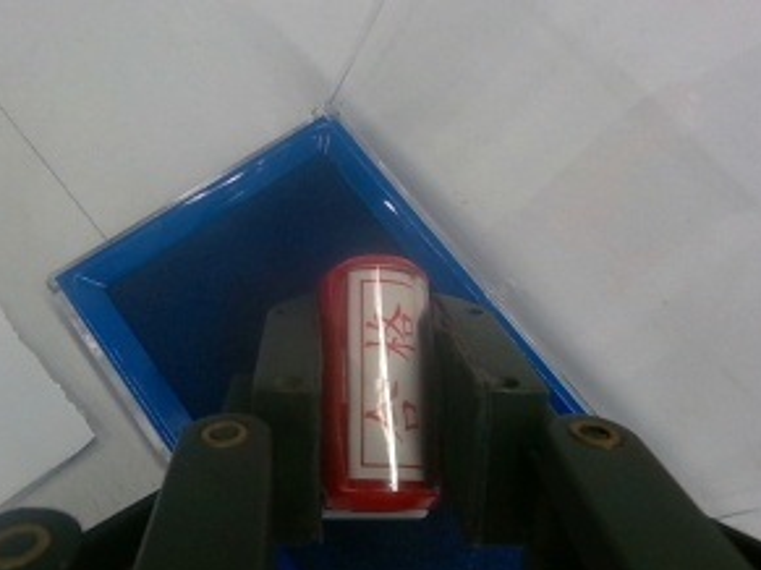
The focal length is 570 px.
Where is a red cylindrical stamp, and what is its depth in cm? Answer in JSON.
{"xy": [372, 294], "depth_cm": 9.5}
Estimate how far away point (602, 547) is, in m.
0.055
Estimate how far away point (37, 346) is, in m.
0.143
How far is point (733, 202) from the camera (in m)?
0.173
